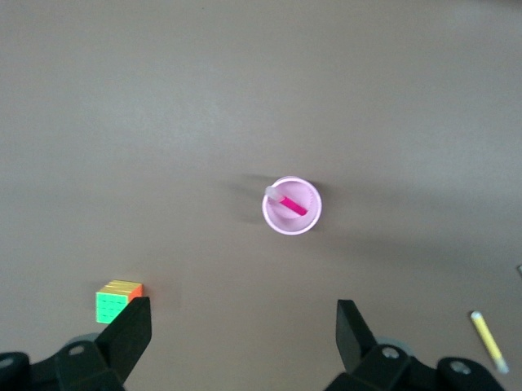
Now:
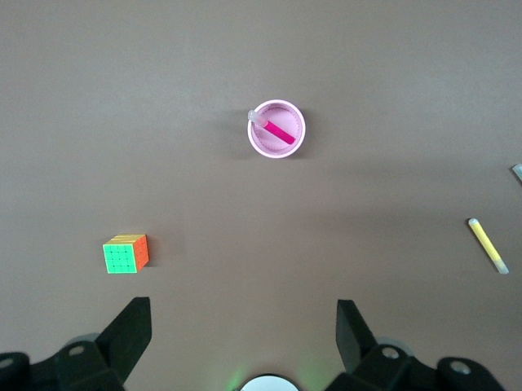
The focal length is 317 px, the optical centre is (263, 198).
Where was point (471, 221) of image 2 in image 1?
[473, 315]
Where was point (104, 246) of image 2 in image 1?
[98, 294]
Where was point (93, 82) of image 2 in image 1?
[113, 128]
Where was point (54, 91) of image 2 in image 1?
[72, 131]
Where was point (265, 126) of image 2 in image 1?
[281, 201]
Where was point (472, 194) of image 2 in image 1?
[477, 287]
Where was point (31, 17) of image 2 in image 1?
[64, 59]
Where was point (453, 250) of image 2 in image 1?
[452, 340]
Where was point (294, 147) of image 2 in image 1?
[307, 226]
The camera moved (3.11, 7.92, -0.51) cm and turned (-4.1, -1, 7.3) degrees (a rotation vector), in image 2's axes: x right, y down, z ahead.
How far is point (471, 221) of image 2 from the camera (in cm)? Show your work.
In image 1: (473, 315)
Lens distortion: small
Corrected for the turn = (473, 315) rotated by (4.1, 1, -7.3) degrees = (488, 264)
Parallax in y = 264 - 221 = 43 px
Pixels from centre = 264 - 198 = 66 px
Depth = (focal length × move down - pixels from centre × move ahead) / parallax = (317 × 7.92 - 66 × (-0.51)) / 43 = (2510.64 - (-33.66)) / 43 = 2544.3 / 43 = 59.2 cm
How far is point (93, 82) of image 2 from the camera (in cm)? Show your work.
In image 1: (113, 128)
Lens distortion: small
Corrected for the turn = (113, 128) rotated by (4.1, 1, -7.3) degrees = (108, 124)
Parallax in y = 124 - 82 = 42 px
Pixels from centre = 124 - 198 = -74 px
Depth = (focal length × move down - pixels from centre × move ahead) / parallax = (317 × 7.92 - (-74) × (-0.51)) / 42 = (2510.64 - 37.74) / 42 = 2472.9 / 42 = 58.9 cm
